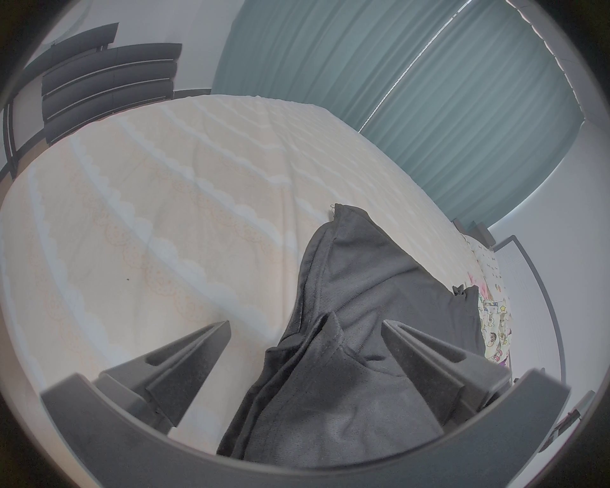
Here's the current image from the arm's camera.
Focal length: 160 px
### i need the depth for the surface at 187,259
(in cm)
10.8 centimetres

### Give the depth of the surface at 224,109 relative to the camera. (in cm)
27.4 centimetres

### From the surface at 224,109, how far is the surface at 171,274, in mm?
369 millimetres

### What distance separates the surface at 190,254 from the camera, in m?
0.111 metres

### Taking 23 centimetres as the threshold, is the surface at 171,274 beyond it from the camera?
no

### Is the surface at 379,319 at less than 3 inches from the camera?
no

